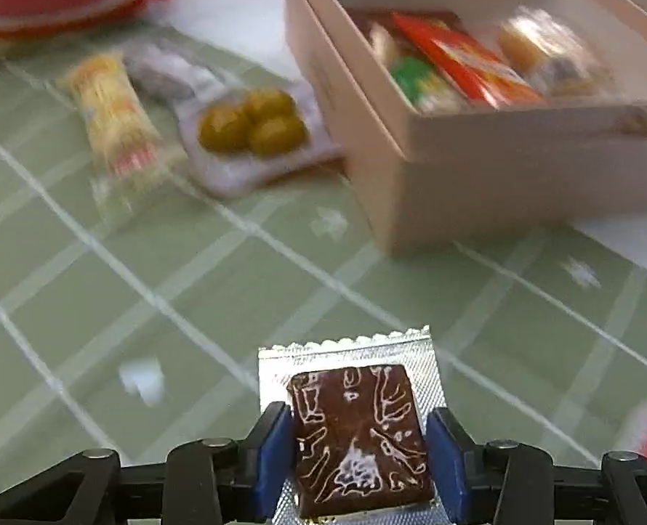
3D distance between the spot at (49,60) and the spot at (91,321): 9.0 inches.
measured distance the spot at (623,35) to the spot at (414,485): 11.7 inches.
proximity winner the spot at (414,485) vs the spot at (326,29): The spot at (414,485).
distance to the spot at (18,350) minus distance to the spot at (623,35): -4.0 inches.
